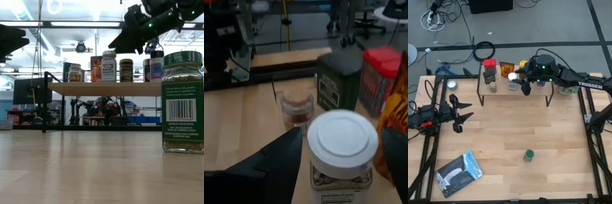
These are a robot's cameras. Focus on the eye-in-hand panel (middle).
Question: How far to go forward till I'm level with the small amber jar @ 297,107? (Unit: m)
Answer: Close to 0.100 m.

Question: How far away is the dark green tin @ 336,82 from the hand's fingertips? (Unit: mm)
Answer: approx 125 mm

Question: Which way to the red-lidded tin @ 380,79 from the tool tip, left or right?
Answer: Right, I think.

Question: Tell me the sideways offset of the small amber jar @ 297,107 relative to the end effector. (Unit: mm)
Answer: I'd say 43 mm to the left.

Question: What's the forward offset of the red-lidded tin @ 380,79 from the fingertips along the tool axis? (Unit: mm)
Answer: The red-lidded tin @ 380,79: 130 mm.

